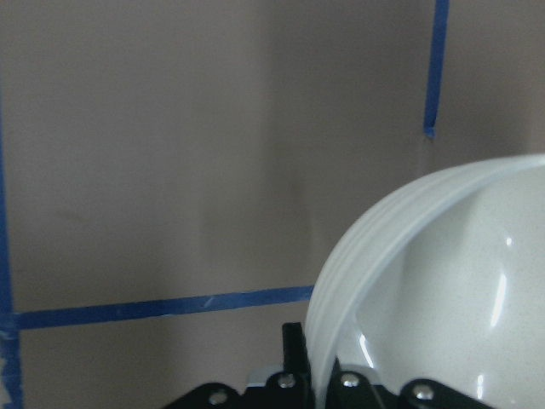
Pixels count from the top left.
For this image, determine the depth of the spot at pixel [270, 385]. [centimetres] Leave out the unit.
11.2
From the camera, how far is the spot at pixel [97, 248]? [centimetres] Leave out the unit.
21.2
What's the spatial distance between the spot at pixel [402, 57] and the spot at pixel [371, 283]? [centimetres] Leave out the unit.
17.2
